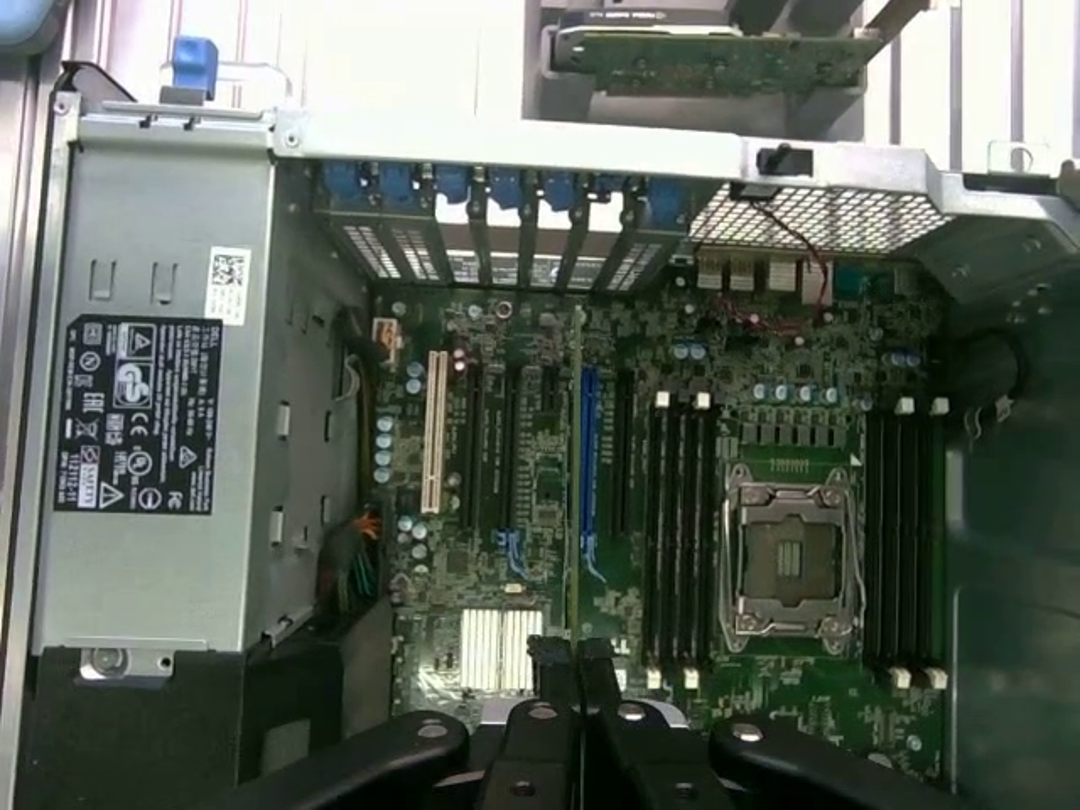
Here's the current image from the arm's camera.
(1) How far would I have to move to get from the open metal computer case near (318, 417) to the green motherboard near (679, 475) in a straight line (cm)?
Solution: 19.3
